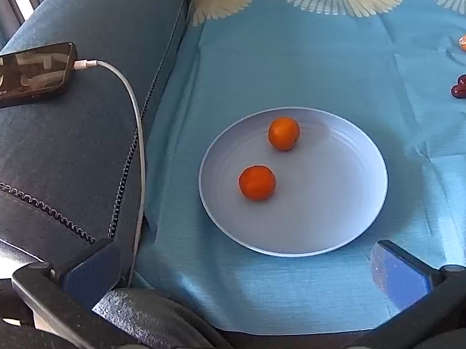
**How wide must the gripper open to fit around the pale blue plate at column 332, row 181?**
roughly 0.200 meters

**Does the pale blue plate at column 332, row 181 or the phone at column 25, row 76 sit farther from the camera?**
the pale blue plate

